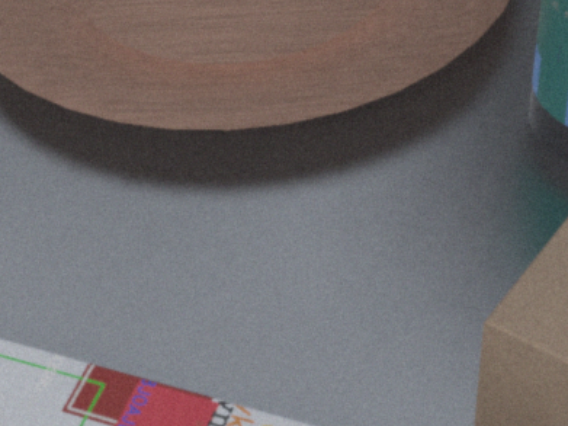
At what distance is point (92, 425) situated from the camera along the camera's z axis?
0.359 m

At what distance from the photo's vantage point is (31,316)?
41.8 cm

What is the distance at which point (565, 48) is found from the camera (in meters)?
0.428

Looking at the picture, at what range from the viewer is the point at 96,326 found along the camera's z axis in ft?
1.358

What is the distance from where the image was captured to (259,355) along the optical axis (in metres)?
0.404

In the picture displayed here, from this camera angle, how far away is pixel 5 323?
16.38 inches

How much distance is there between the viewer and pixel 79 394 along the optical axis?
367 millimetres
